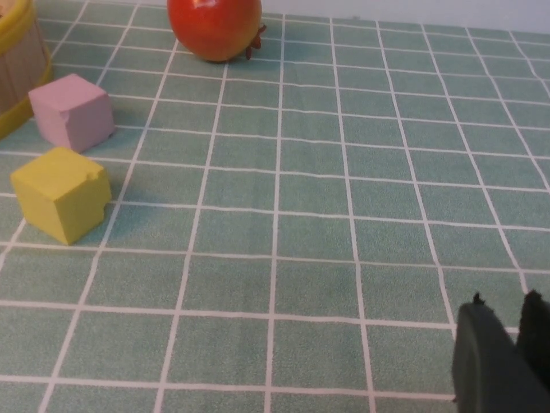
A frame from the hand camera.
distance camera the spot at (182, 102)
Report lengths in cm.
40.9 cm

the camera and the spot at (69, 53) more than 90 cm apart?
no

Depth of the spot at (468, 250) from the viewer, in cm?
30.9 cm

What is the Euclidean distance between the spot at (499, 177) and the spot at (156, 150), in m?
0.241 m

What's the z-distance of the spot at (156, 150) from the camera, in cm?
36.2 cm

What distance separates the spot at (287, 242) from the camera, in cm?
30.5 cm

